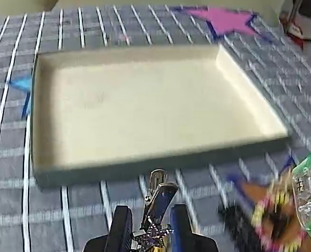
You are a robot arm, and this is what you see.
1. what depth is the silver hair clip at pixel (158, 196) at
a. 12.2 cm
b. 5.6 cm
a
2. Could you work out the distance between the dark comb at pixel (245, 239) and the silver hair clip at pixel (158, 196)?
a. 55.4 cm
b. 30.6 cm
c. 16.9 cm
c
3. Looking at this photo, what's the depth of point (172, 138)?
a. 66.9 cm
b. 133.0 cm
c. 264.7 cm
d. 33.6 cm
d
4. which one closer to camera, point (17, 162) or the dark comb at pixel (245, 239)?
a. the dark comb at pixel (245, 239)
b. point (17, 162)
a
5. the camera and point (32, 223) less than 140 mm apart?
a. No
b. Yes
a
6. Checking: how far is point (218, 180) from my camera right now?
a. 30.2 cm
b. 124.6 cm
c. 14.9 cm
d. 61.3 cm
a
